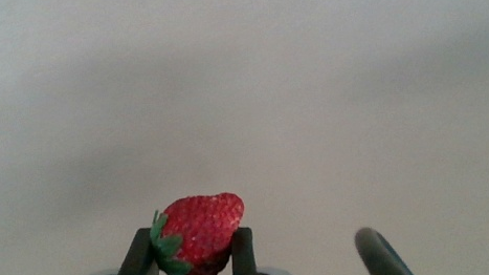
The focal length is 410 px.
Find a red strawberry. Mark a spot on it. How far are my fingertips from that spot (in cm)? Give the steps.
Where the fingertips would meet: at (193, 247), depth ≈ 16.4 cm
Red strawberry: at (193, 231), depth ≈ 14.3 cm
Forward = object depth - fingertip depth = 14.3 - 16.4 = -2.1 cm
Right of the fingertips ≈ 0.1 cm
Down from the fingertips ≈ -1.3 cm
Straight-line distance = √(forward² + right² + down²) = √((-2.1)² + 0.1² + (-1.3)²) = 2.5 cm
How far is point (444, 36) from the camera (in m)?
0.35
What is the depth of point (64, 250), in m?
0.41
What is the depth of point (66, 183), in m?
0.39
